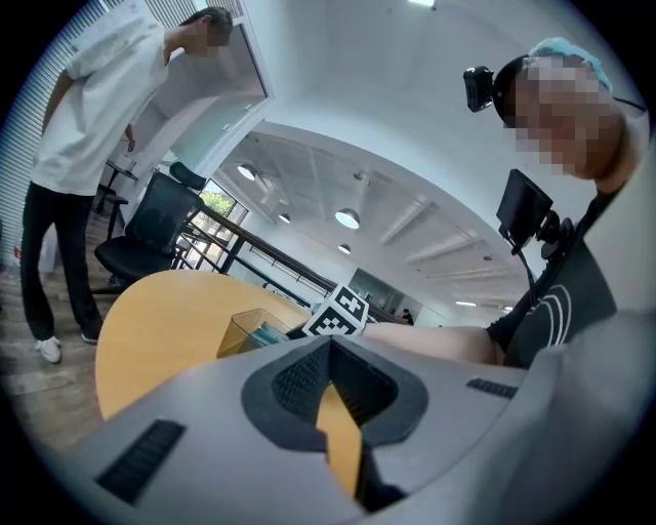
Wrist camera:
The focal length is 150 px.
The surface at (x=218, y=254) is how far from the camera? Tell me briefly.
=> I'd estimate 4.91 m.
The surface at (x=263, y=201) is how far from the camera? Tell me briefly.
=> I'd estimate 3.62 m.
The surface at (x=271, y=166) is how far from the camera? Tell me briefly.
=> I'd estimate 3.77 m.
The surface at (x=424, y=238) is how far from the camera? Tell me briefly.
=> I'd estimate 3.78 m.
